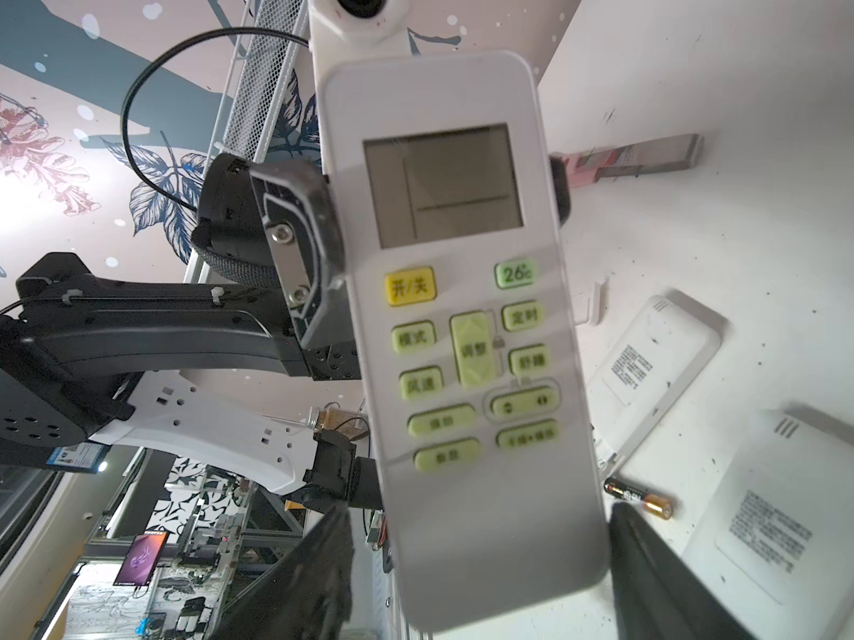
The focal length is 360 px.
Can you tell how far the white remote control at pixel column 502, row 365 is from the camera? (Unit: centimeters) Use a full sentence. The camera is separated from the white remote control at pixel column 502, row 365 by 7.7 cm.
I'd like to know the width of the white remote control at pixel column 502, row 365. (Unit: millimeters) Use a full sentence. A gripper closing on the white remote control at pixel column 502, row 365 needs an opening of about 46 mm.
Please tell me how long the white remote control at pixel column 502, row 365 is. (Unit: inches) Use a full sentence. The longest side of the white remote control at pixel column 502, row 365 is approximately 4.4 in.
